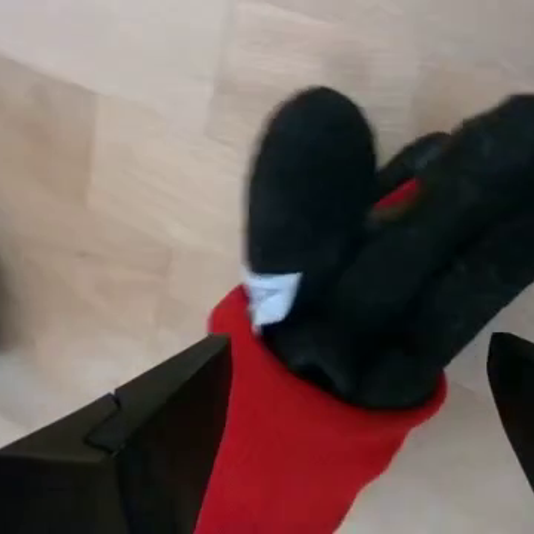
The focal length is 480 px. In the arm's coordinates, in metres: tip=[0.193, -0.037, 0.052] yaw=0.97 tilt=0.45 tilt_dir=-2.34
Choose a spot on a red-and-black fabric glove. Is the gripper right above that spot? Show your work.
Red-and-black fabric glove: at (383, 298)
Spot straight below the gripper: (364, 343)
Offset right in the image ≈ 0.004 m
Offset up in the image ≈ 0.011 m
Image right, in the arm's axes = (cos(yaw), sin(yaw)) = (cos(0.97), sin(0.97)) = (0.565, 0.825)
Image up, in the arm's axes = (-sin(yaw), cos(yaw)) = (-0.825, 0.565)
Move = offset right * image right + offset up * image up = 0.004 * (0.565, 0.825) + 0.011 * (-0.825, 0.565) = (-0.007, 0.010) m
Goal = tip + move = (0.193, -0.037) + (-0.007, 0.010) = (0.186, -0.027) m
Distance to move = sqrt((-0.007)^2 + 0.010^2) = 0.012 m
Lined up (within 0.02 m)? 0.012 < 0.02, so yes
